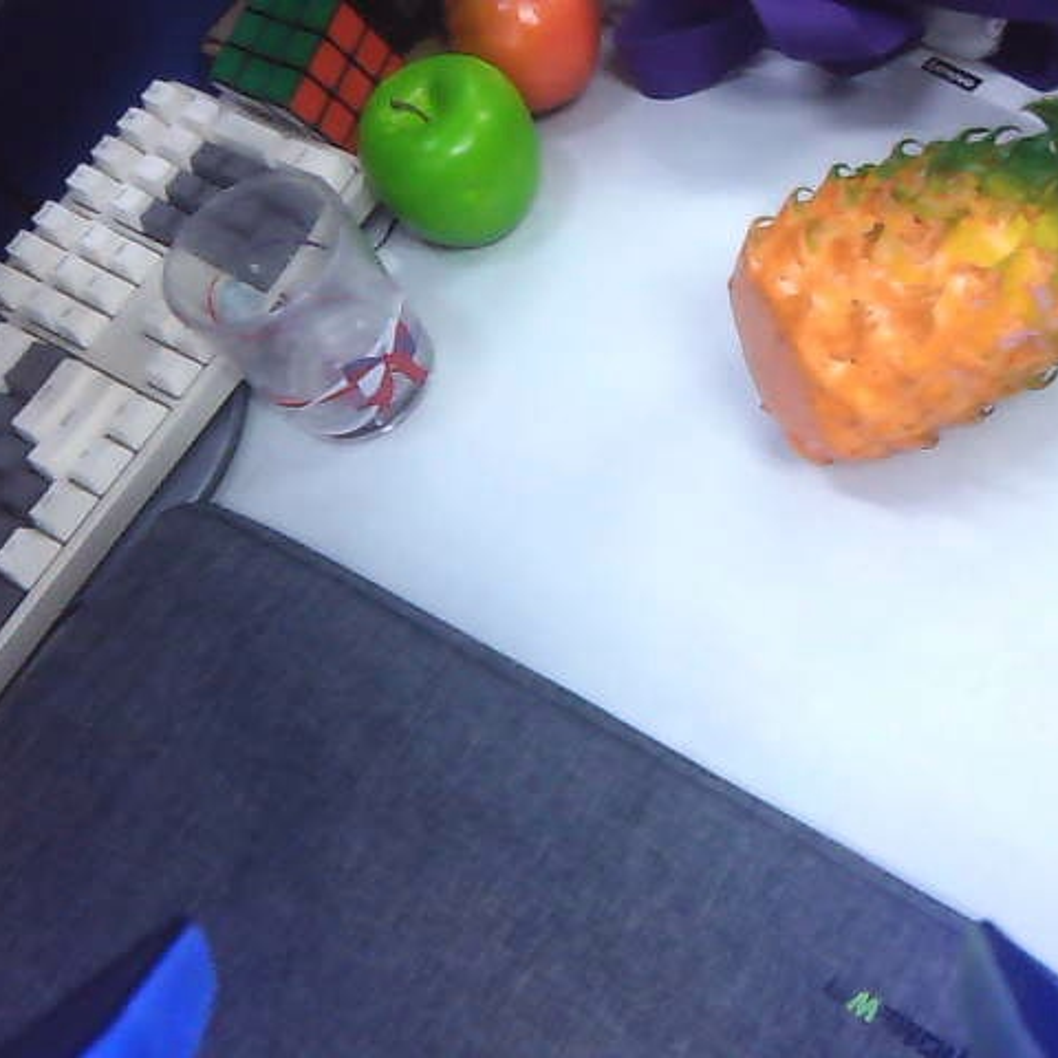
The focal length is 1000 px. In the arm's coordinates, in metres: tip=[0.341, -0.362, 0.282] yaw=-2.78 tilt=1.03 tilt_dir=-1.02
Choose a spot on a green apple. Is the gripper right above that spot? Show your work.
Green apple: at (448, 142)
Where the gripper would land: (866, 1037)
Offset right in the picture ≈ -0.148 m
Offset up in the picture ≈ 0.343 m
Picture right, in the arm's axes = (cos(yaw), sin(yaw)) = (cos(-2.78), sin(-2.78)) = (-0.935, -0.354)
Picture up, in the arm's axes = (-sin(yaw), cos(yaw)) = (0.354, -0.935)
Move = offset right × picture right + offset up × picture up = -0.148 × (-0.935, -0.354) + 0.343 × (0.354, -0.935) = (0.260, -0.268) m
New position = tip + move = (0.341, -0.362) + (0.260, -0.268) = (0.601, -0.630) m
Length of the move = √(0.260² + (-0.268)²) = 0.373 m
Lined up (within 0.02 m)? 0.373 ≥ 0.02, so no
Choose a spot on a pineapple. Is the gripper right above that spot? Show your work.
Pineapple: at (924, 287)
Where the gripper would land: (866, 1037)
Offset right in the picture ≈ 0.041 m
Offset up in the picture ≈ 0.207 m
Picture right, in the arm's axes = (cos(yaw), sin(yaw)) = (cos(-2.78), sin(-2.78)) = (-0.935, -0.354)
Picture up, in the arm's axes = (-sin(yaw), cos(yaw)) = (0.354, -0.935)
Move = offset right × picture right + offset up × picture up = 0.041 × (-0.935, -0.354) + 0.207 × (0.354, -0.935) = (0.035, -0.208) m
New position = tip + move = (0.341, -0.362) + (0.035, -0.208) = (0.376, -0.570) m
Length of the move = √(0.035² + (-0.208)²) = 0.211 m
Lined up (within 0.02 m)? 0.211 ≥ 0.02, so no
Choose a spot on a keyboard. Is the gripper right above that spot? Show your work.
Keyboard: at (87, 386)
Where the gripper would land: (866, 1037)
Offset right in the picture ≈ -0.314 m
Offset up in the picture ≈ 0.249 m
Picture right, in the arm's axes = (cos(yaw), sin(yaw)) = (cos(-2.78), sin(-2.78)) = (-0.935, -0.354)
Picture up, in the arm's axes = (-sin(yaw), cos(yaw)) = (0.354, -0.935)
Move = offset right × picture right + offset up × picture up = -0.314 × (-0.935, -0.354) + 0.249 × (0.354, -0.935) = (0.382, -0.122) m
New position = tip + move = (0.341, -0.362) + (0.382, -0.122) = (0.723, -0.484) m
Length of the move = √(0.382² + (-0.122)²) = 0.401 m
Lined up (within 0.02 m)? 0.401 ≥ 0.02, so no
